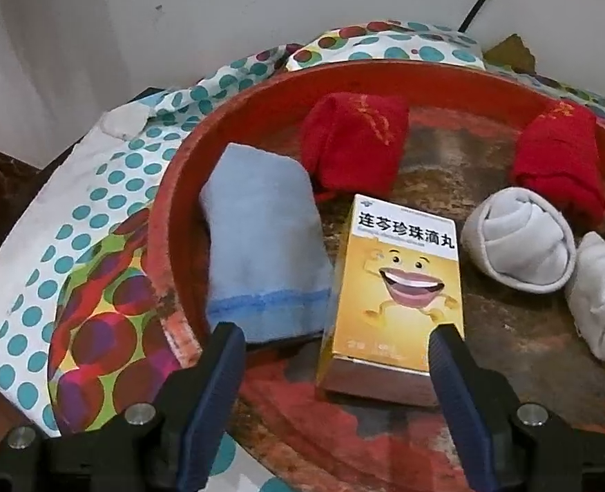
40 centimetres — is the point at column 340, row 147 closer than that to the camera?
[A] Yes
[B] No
[A]
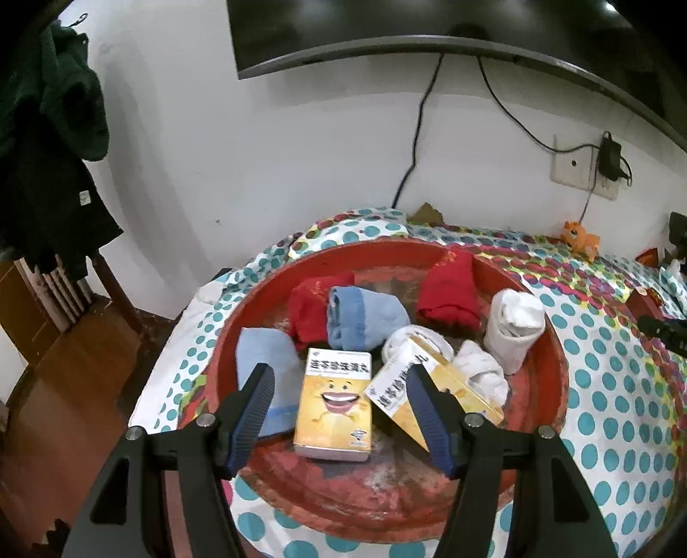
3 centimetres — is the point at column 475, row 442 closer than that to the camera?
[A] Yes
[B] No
[B]
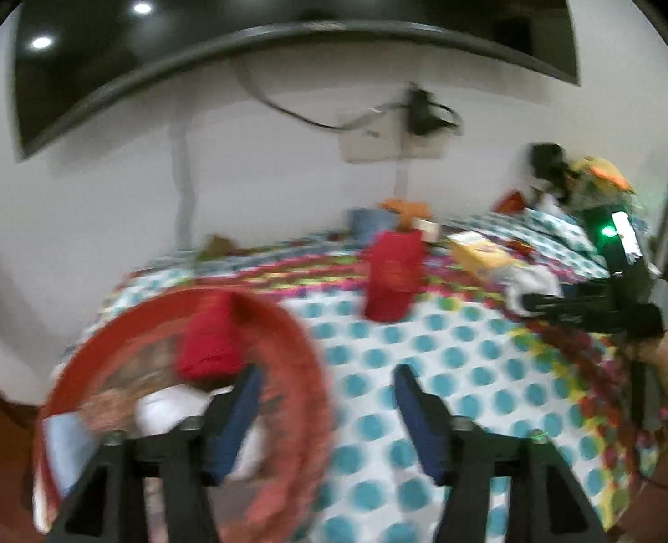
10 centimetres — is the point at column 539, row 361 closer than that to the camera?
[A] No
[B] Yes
[A]
